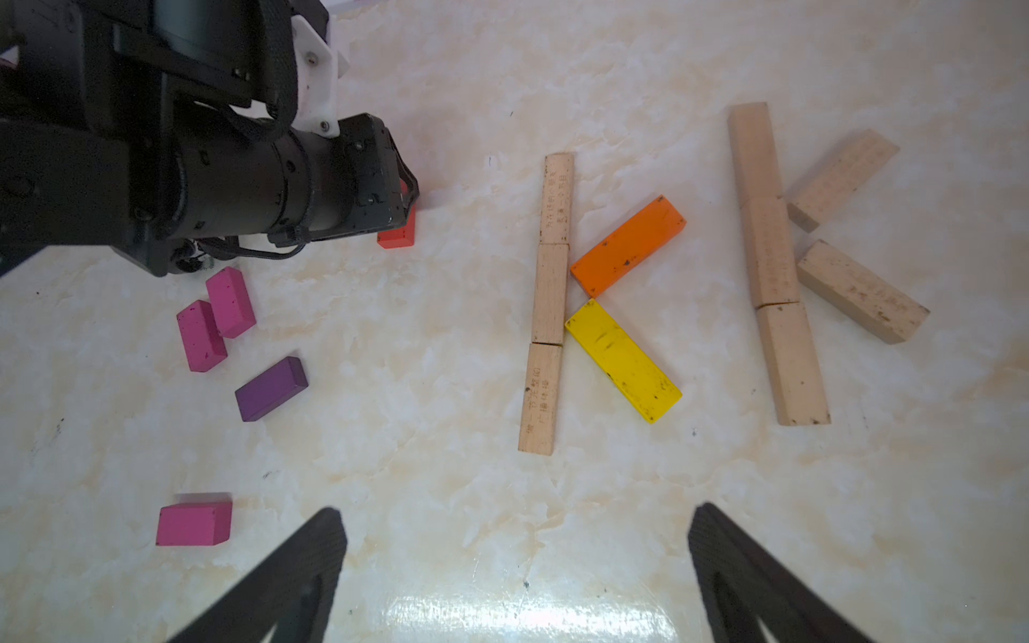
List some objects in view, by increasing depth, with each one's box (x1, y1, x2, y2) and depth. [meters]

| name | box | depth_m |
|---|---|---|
| natural wood block | [797, 240, 930, 344] | 0.234 |
| natural wood block | [757, 302, 831, 426] | 0.237 |
| natural wood block | [741, 197, 800, 308] | 0.254 |
| yellow wooden block | [565, 300, 682, 423] | 0.256 |
| natural wood block | [787, 129, 899, 232] | 0.258 |
| natural wood block | [518, 343, 562, 456] | 0.267 |
| natural wood block | [728, 102, 782, 207] | 0.272 |
| orange wooden block | [571, 196, 686, 298] | 0.279 |
| natural wood block | [532, 244, 569, 345] | 0.288 |
| natural wood block | [540, 153, 574, 244] | 0.303 |
| pink wooden block | [156, 502, 232, 546] | 0.306 |
| purple wooden block | [235, 356, 308, 422] | 0.317 |
| pink wooden block | [177, 300, 227, 372] | 0.340 |
| pink wooden block | [206, 267, 256, 338] | 0.342 |

